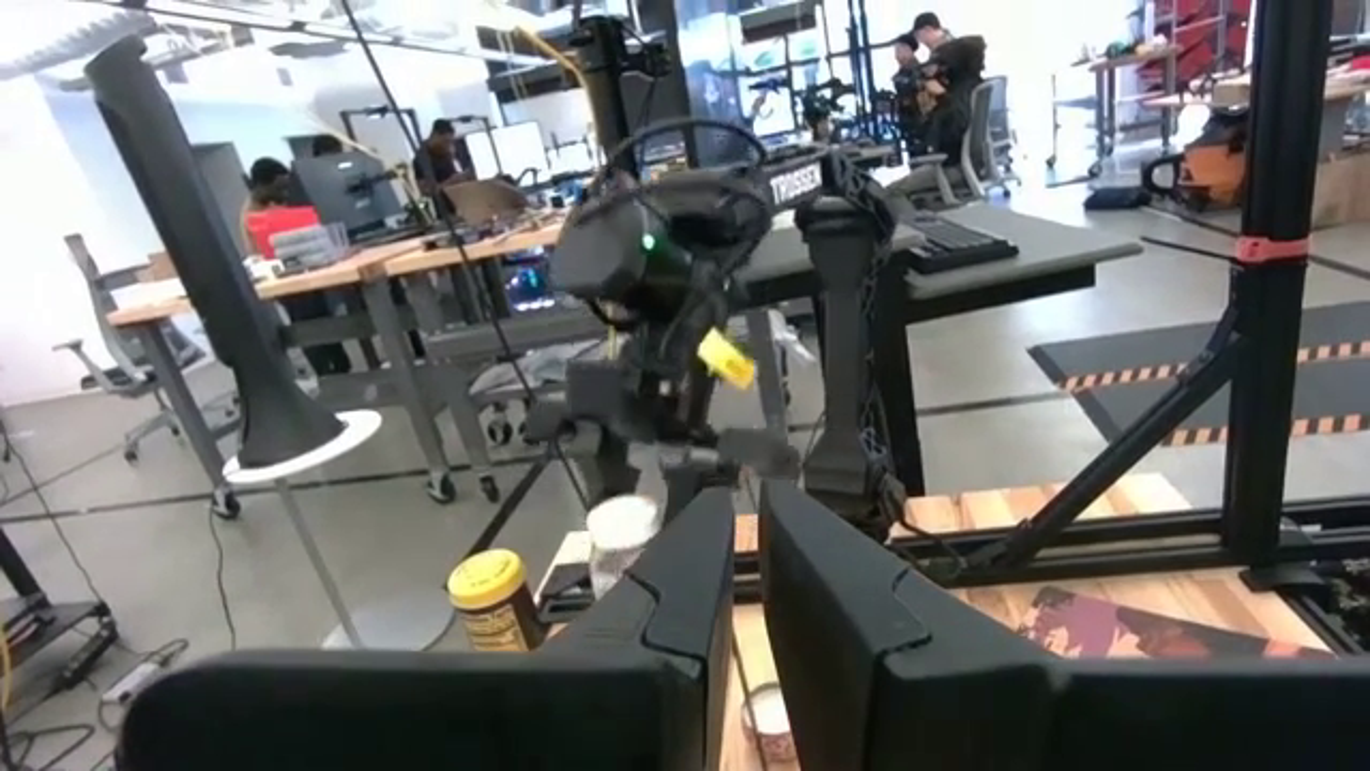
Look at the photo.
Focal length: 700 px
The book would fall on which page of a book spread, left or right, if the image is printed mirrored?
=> left
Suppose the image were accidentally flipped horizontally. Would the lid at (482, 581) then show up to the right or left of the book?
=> right
